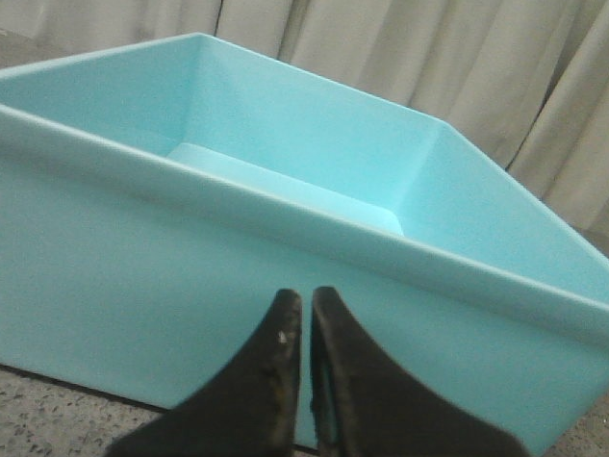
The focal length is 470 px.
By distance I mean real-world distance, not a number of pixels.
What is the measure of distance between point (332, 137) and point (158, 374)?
0.307 metres

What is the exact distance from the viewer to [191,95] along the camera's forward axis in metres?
0.417

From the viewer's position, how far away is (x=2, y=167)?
13.7cm

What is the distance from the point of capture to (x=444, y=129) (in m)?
0.421

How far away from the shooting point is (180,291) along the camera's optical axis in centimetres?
15.5

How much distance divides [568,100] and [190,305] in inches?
24.53

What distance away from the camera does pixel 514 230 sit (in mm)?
263

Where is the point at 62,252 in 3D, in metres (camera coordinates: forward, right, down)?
(0.150, -0.076, 0.007)

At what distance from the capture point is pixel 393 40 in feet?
1.934

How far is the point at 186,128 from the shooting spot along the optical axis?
431 millimetres

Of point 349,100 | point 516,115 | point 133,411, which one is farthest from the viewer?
point 516,115

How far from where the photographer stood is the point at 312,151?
0.441 meters

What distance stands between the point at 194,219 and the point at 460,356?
99 millimetres

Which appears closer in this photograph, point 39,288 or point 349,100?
point 39,288

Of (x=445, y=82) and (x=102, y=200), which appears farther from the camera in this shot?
(x=445, y=82)

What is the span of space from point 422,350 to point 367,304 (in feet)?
0.087

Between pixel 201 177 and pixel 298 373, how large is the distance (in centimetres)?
7.1

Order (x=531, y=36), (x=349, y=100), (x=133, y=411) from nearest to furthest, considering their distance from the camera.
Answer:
(x=133, y=411), (x=349, y=100), (x=531, y=36)

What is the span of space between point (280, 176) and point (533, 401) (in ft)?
1.028

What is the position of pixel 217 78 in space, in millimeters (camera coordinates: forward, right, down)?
(415, -76, -132)

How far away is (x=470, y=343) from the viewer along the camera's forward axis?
0.526 feet

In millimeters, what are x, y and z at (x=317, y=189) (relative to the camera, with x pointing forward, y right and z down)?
(449, 13, -38)

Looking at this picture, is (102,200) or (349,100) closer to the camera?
(102,200)
